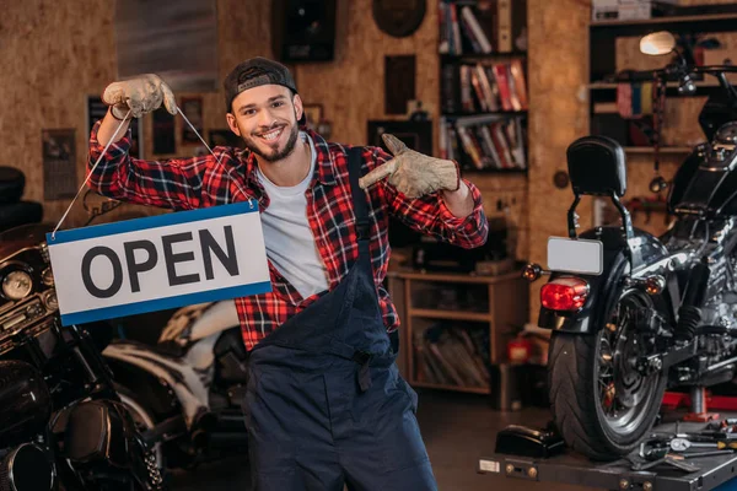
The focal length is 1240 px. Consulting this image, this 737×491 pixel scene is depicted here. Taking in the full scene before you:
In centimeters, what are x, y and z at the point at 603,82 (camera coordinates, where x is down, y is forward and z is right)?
(-93, 706, 134)

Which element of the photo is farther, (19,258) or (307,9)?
(307,9)

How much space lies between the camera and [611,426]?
439 cm

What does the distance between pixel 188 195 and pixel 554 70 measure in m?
4.38

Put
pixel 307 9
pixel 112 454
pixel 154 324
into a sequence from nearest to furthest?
pixel 112 454
pixel 154 324
pixel 307 9

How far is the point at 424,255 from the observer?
7480 millimetres

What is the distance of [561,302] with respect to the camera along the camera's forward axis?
4238 millimetres

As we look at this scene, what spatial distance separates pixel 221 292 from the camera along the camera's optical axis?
124 inches

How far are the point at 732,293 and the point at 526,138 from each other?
277 centimetres

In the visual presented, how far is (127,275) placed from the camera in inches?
125

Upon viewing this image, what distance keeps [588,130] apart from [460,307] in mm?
1297

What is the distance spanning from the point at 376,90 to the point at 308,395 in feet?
17.7

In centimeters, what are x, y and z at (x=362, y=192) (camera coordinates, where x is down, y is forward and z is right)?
(-14, 317, -1)

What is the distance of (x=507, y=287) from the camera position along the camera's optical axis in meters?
7.36

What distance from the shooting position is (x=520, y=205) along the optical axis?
7789 mm

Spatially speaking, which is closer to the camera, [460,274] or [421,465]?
[421,465]

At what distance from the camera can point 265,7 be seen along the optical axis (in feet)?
27.7

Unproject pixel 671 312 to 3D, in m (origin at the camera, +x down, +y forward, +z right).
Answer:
(0.26, 4.75, 1.16)

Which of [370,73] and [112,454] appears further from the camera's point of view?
[370,73]

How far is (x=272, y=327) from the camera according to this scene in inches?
125

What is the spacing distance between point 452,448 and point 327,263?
3114mm

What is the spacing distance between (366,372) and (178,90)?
4879 mm

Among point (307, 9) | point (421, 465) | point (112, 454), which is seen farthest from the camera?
point (307, 9)
